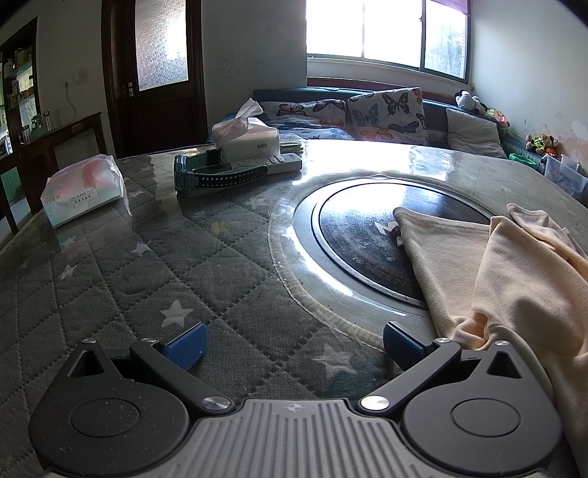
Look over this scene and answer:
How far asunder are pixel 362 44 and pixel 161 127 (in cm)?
215.9

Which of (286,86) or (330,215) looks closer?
(330,215)

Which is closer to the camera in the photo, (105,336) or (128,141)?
(105,336)

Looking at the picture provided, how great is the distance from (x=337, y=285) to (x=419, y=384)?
13.2 cm

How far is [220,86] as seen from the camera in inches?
66.89

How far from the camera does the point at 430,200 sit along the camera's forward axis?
12.51 inches

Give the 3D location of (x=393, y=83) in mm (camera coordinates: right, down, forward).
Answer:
(1021, -1835, 2279)

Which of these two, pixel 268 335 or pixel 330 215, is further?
pixel 330 215

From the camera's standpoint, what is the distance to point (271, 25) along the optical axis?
57.68 inches

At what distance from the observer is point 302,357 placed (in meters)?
0.147

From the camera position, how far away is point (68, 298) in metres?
0.172

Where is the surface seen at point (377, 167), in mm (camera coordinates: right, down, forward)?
(131, -146, 402)

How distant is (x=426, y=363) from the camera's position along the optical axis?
7.8 cm

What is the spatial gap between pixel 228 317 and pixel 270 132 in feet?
0.987

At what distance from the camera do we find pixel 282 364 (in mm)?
144

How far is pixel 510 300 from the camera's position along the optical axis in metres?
0.137

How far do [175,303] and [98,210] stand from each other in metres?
0.242

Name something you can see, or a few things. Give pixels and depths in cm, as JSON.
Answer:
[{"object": "tissue box", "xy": [250, 138], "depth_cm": 36.0}, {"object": "remote control", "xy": [257, 164], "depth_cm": 34.8}, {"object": "tissue pack", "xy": [83, 191], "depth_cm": 27.4}, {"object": "round black inset", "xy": [368, 235], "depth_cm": 25.2}, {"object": "cream-coloured garment", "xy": [489, 279], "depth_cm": 15.9}]
